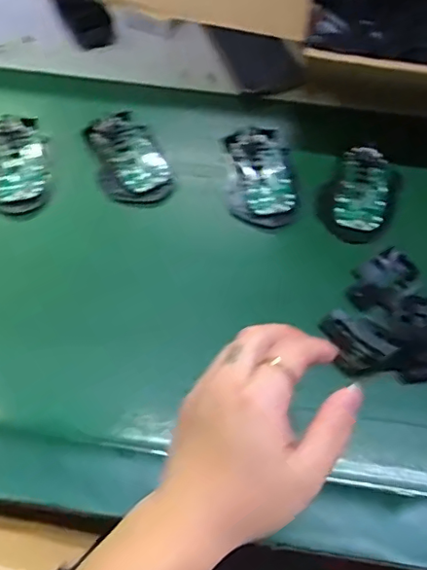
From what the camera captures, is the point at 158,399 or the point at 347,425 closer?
the point at 347,425

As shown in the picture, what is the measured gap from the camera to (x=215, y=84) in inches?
26.12

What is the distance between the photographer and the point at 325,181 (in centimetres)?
57.4

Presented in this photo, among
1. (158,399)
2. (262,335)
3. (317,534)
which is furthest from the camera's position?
(158,399)

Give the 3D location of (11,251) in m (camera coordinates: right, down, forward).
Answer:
(-0.218, -0.036, 0.629)

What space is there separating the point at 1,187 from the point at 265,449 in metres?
0.409

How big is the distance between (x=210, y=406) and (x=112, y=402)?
35.7 cm

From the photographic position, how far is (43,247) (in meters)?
0.621

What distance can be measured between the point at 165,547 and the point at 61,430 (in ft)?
1.354

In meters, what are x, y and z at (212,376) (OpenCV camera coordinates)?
(-0.001, 0.053, 0.331)

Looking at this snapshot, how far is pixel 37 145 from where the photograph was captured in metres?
0.591

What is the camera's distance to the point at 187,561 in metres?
0.287

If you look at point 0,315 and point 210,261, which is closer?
point 210,261

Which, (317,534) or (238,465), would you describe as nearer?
(238,465)

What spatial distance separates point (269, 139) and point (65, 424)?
0.393 meters

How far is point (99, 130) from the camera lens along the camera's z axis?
595 millimetres

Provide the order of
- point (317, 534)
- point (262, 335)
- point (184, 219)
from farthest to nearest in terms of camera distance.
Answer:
point (184, 219), point (317, 534), point (262, 335)

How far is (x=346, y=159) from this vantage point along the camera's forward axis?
598mm

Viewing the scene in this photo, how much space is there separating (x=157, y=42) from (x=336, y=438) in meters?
0.522

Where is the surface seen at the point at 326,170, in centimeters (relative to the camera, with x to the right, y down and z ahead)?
(11.3, -11.4, 58.1)

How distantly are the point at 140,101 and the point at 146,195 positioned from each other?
0.420 feet

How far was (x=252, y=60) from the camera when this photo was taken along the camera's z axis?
617 millimetres

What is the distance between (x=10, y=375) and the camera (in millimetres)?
667
